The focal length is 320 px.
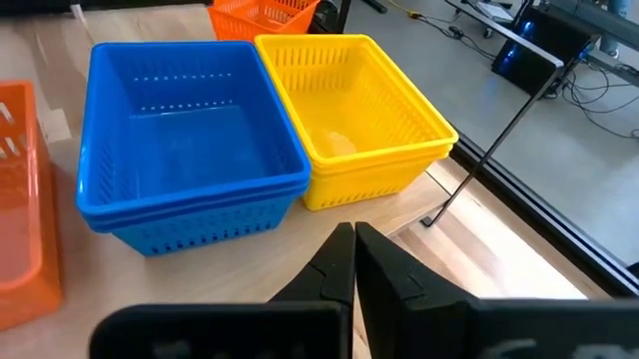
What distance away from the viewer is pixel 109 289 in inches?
7.49

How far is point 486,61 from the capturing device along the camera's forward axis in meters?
2.75

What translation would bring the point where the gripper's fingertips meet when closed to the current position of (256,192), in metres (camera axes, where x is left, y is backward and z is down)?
(0.048, -0.065, -0.012)

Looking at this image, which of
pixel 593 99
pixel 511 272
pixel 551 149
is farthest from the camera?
pixel 593 99

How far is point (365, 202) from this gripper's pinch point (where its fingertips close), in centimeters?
16.4

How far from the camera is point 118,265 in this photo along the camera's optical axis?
0.656ft

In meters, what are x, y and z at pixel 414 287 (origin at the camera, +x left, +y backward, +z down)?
(-0.017, -0.064, 0.021)

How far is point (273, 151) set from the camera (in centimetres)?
22.9

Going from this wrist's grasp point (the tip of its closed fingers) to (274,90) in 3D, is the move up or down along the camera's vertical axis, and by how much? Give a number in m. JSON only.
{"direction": "up", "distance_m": 0.081}

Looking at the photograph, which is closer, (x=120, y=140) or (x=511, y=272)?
(x=120, y=140)

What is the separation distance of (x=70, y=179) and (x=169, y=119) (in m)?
0.08

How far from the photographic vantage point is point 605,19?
2.00 meters

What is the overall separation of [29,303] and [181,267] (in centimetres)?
7.2

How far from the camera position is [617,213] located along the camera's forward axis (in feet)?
5.71

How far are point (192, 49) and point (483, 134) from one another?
6.831 ft

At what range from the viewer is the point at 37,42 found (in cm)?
40.3

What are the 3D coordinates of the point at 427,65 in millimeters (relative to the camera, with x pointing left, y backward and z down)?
(-785, -2508, -898)

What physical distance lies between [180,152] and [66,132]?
0.518 ft

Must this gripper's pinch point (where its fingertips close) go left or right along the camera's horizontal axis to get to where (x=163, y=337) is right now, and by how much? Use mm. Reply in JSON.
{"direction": "left", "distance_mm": 29}

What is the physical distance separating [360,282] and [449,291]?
0.102 ft

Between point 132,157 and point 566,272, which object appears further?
point 566,272

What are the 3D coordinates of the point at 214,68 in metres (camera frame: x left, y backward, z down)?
(0.093, -0.269, -0.094)

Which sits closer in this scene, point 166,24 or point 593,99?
point 166,24

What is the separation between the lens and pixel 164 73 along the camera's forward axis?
0.844ft

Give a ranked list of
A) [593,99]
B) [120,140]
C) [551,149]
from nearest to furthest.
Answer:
1. [120,140]
2. [551,149]
3. [593,99]

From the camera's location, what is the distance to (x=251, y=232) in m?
0.23

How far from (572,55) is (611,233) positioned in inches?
51.05
